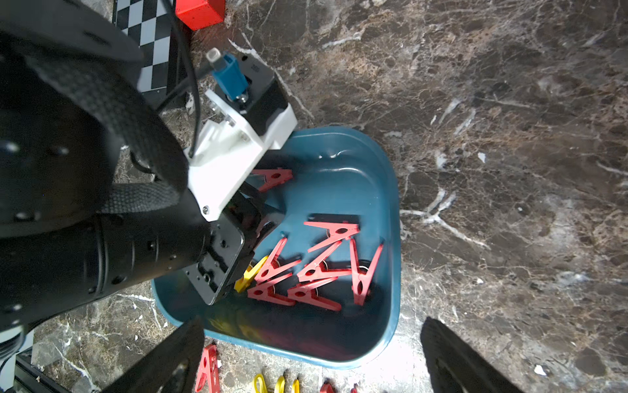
### A person stands opposite the camera, facing it. Is 'reach left from the red block at <199, 14>' the right advice for getting the red clothespin at <304, 293>?
yes

### If columns are counted from the image's left edge, is the red clothespin at <304, 293>'s column number minus the red block at <199, 14>'s positive or negative?
positive

### In the camera's view, would moving the gripper a little to the left bring it sideways nearer to the yellow clothespin at <240, 288>?
yes

